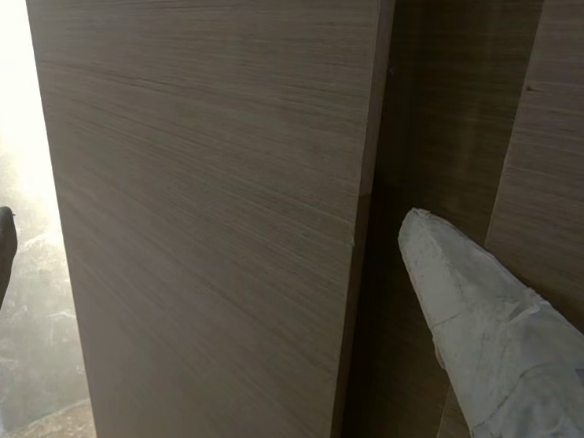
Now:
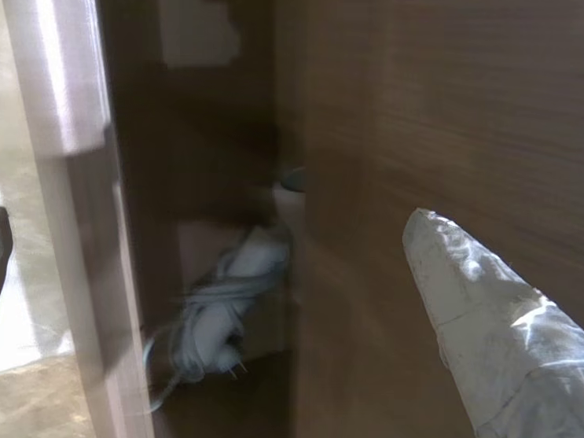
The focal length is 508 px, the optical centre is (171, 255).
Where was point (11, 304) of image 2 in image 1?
out of view
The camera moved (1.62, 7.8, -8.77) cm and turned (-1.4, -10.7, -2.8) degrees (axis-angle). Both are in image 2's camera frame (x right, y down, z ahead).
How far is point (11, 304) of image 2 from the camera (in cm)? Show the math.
Same point in image 1: out of view, so can't triangulate
Estimated depth ≈ 72.2 cm
